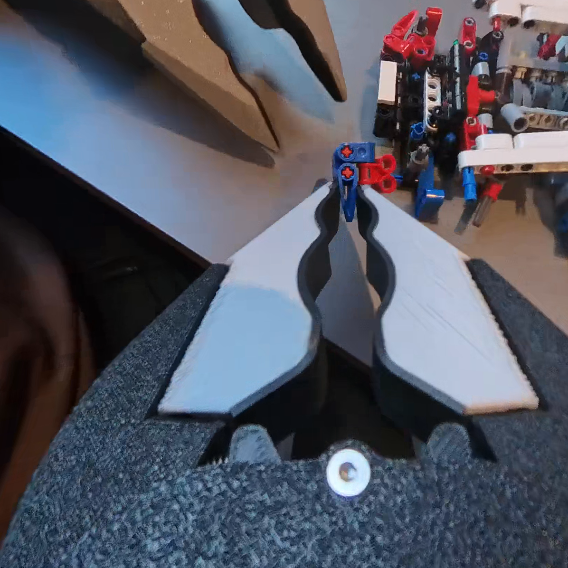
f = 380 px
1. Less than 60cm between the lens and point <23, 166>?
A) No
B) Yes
B)
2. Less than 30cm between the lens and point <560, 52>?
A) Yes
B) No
A)
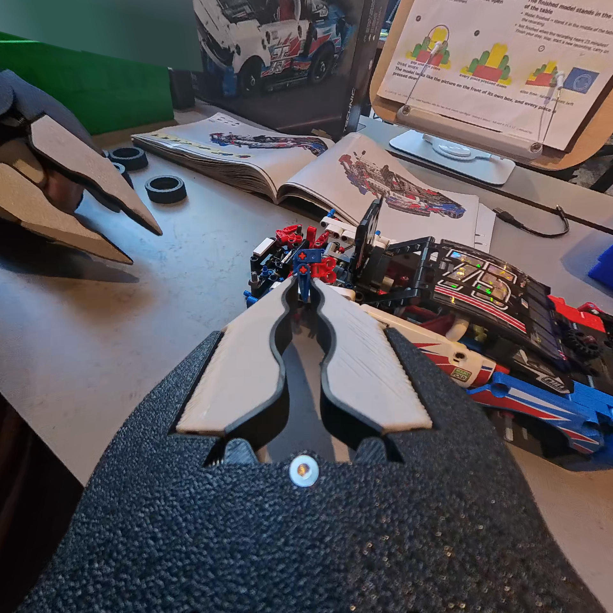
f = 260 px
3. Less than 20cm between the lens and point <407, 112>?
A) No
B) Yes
A)
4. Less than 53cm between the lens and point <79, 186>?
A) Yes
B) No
A)
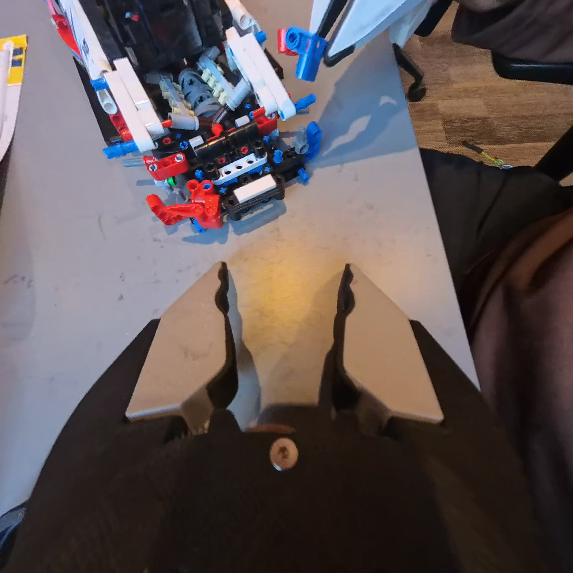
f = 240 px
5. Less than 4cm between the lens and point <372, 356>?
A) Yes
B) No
B)
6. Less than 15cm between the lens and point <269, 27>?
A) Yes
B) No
B)
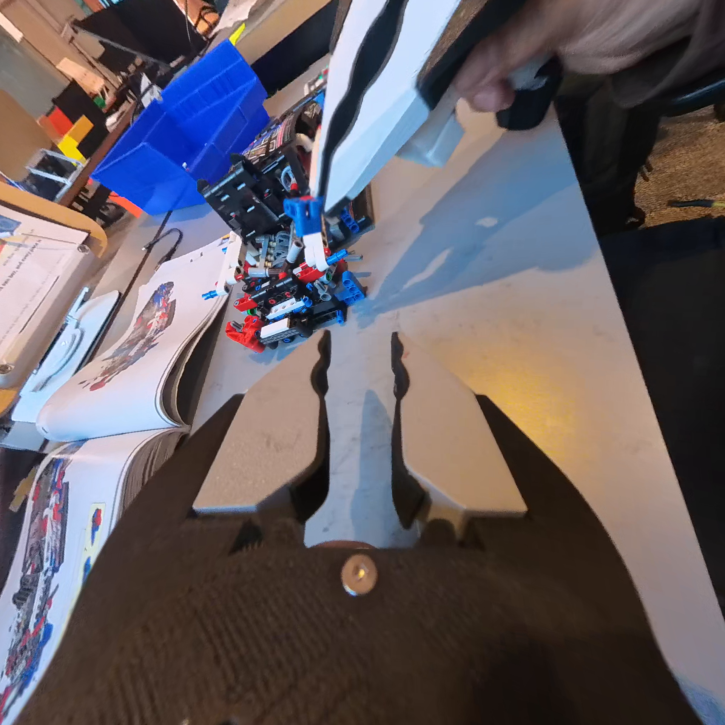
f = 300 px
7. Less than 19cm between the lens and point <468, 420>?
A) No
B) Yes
B)
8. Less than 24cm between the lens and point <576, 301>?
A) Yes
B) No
A)
